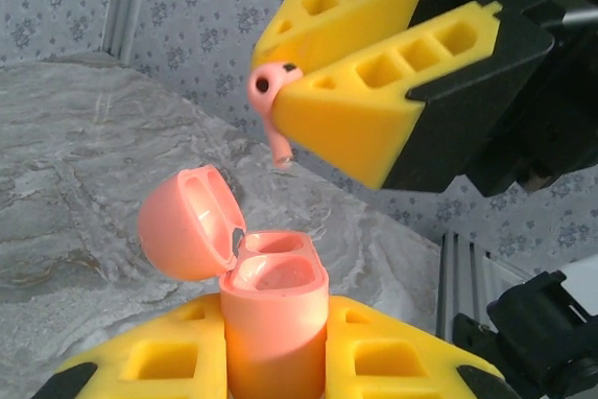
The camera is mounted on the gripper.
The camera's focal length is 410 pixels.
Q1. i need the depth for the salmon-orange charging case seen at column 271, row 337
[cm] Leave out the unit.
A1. 7.1

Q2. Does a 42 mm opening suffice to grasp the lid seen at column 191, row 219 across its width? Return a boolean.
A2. true

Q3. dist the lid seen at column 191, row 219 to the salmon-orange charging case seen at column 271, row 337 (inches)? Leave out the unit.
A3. 1.0

